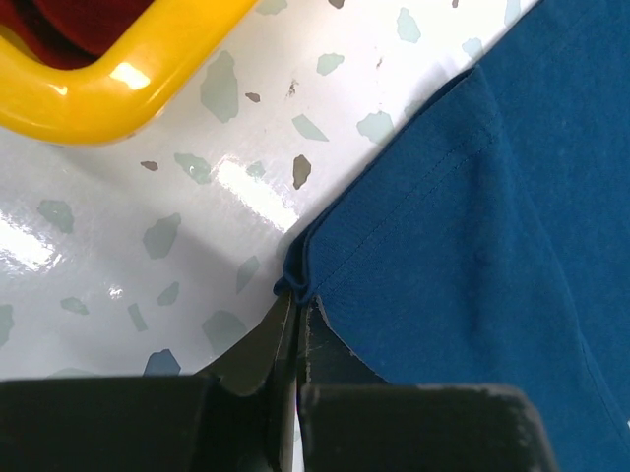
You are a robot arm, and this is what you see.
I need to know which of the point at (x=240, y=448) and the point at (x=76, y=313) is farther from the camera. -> The point at (x=76, y=313)
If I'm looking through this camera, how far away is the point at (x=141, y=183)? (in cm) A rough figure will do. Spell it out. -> Thirteen centimetres
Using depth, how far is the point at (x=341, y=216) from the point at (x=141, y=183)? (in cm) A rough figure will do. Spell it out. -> Seven centimetres
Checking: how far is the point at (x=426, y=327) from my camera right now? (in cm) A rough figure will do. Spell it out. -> Eighteen centimetres
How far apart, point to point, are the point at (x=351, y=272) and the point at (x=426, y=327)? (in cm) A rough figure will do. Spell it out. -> Five centimetres
